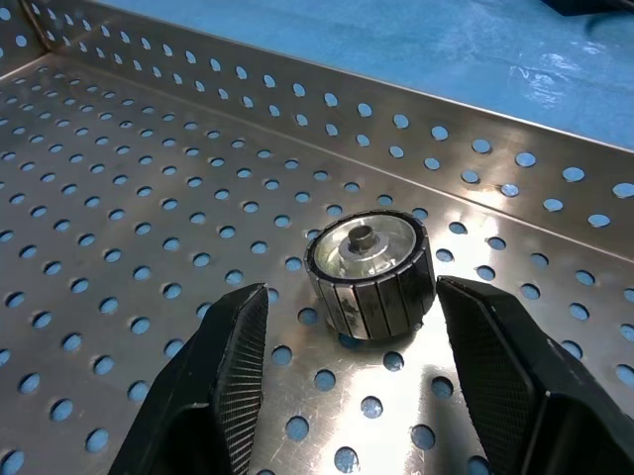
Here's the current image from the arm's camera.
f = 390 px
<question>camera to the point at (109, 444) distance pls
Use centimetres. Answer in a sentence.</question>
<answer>The estimated depth of the point at (109, 444) from the camera is 11.8 cm.</answer>
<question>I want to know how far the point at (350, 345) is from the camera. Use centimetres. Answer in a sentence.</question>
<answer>The point at (350, 345) has a depth from the camera of 13.2 cm.</answer>
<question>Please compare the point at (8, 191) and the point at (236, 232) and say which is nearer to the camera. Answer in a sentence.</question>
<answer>Of the point at (8, 191) and the point at (236, 232), nearest the camera position is the point at (236, 232).</answer>
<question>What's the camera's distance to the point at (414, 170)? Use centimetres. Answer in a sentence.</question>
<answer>From where the picture was taken, the point at (414, 170) is about 17.8 cm away.</answer>
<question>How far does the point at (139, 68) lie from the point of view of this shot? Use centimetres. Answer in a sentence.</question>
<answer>The estimated depth of the point at (139, 68) from the camera is 23.9 cm.</answer>
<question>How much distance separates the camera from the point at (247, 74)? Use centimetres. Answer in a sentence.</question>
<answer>The distance from the camera to the point at (247, 74) is 19.3 cm.</answer>
